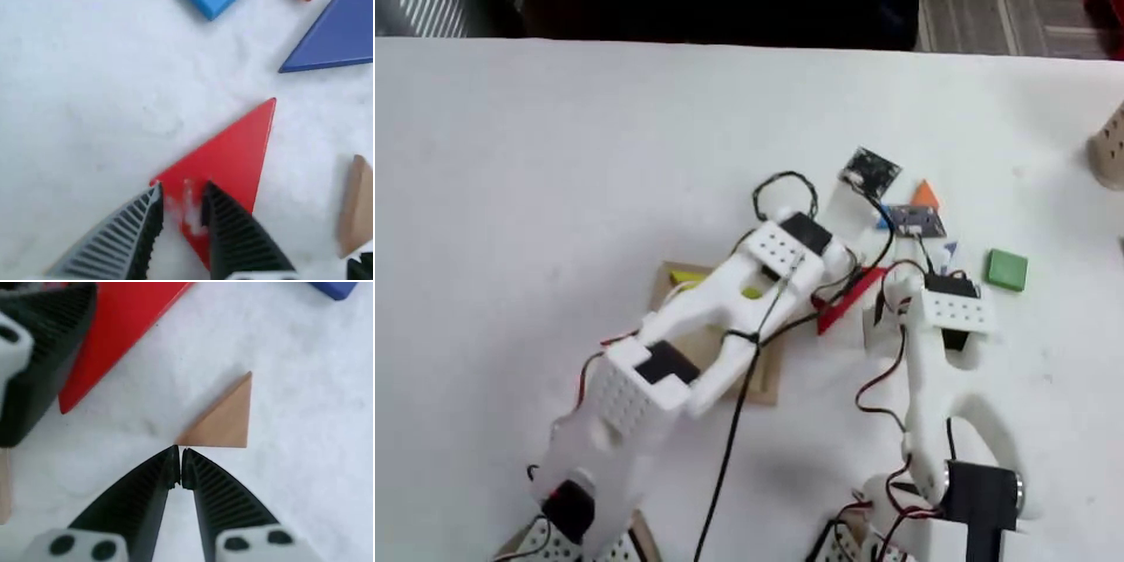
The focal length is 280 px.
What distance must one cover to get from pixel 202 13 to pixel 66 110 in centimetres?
6.9

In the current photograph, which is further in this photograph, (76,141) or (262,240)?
(76,141)

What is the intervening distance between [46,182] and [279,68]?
0.112 m

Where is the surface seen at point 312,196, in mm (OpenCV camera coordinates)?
(57, 26, 131)

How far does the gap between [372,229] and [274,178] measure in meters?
0.048

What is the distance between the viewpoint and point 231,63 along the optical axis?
0.389 ft

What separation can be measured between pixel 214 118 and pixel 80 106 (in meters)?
0.058

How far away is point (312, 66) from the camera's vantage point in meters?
0.116

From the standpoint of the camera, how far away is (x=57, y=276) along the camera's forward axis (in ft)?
0.264

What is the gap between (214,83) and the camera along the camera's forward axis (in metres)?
0.120

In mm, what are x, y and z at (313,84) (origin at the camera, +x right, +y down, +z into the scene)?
(53, -23, 122)

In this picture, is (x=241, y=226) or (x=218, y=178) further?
(x=218, y=178)

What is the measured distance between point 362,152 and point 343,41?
0.158 feet

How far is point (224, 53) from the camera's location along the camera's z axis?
118mm

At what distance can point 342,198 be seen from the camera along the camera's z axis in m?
0.132

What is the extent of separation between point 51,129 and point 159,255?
0.074 m

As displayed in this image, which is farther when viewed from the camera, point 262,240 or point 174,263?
point 174,263

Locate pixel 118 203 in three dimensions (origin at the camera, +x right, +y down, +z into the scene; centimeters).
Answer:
(-3.1, 2.9, 12.7)

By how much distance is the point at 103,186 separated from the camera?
0.126 metres

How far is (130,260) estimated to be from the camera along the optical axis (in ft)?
0.289

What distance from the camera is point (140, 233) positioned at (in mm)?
98
